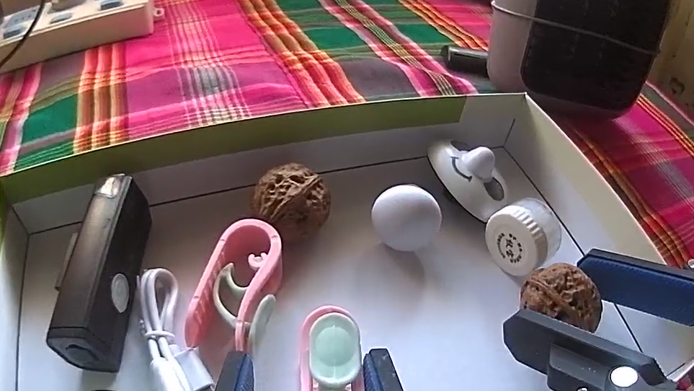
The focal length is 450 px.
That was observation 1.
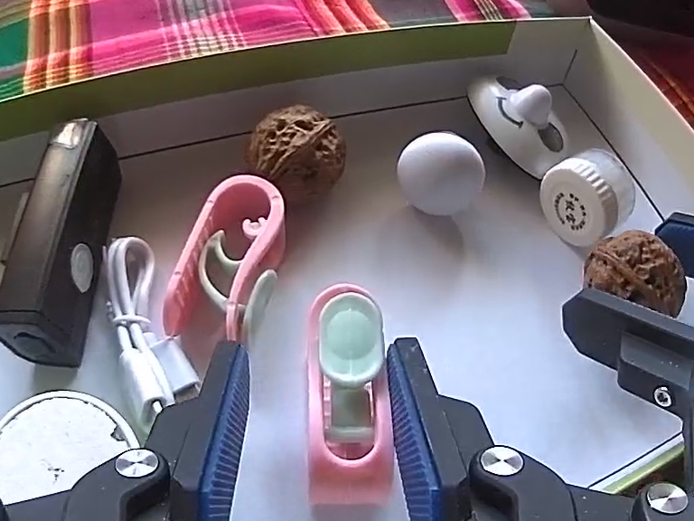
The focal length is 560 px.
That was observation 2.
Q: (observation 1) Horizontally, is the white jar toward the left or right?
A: right
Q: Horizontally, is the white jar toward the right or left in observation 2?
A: right
